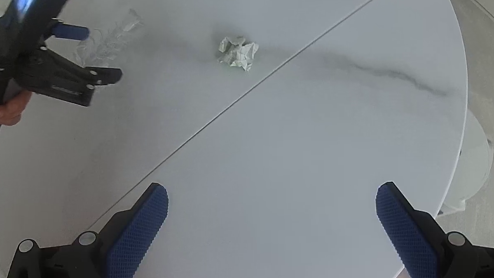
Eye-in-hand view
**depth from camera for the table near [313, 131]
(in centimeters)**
24.5 centimeters from the camera.

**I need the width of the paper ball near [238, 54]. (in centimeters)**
Just about 4.3 centimeters.

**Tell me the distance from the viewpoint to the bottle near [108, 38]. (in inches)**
It's about 12.6 inches away.

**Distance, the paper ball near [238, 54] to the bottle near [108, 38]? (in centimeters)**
They're about 22.7 centimeters apart.

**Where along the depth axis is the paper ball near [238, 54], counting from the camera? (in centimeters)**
It's roughly 26.3 centimeters from the lens.

